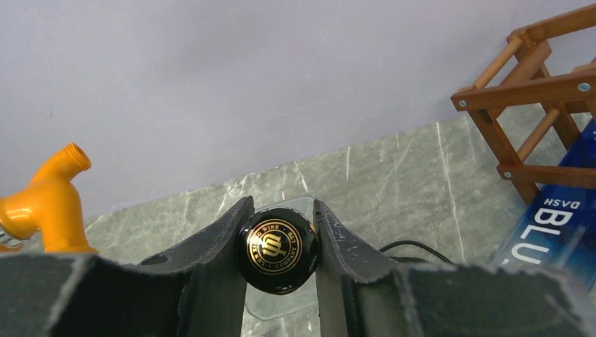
Could you estimate how far the spot at pixel column 74, row 286 is from the camera (metres)? Format: JSON Answer: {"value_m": 0.033}
What is the depth separation between the spot at pixel column 527, row 102 and the spot at pixel column 488, row 203, the farther of the two (metres)? Format: JSON Answer: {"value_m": 0.149}
Can you tell if the spot at pixel column 262, row 51 is more than 0.2 meters away from the camera? Format: JSON Answer: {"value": true}
From the camera, how far is the spot at pixel column 568, row 183 (metres)? Format: JSON Answer: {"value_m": 0.298}
Can you tell how far the spot at pixel column 410, row 175 is from the camera (metres)? Format: JSON Answer: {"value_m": 0.460}
Taking 0.11 meters as the threshold, is the spot at pixel column 578, row 258 beyond it from the camera? Format: JSON Answer: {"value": true}
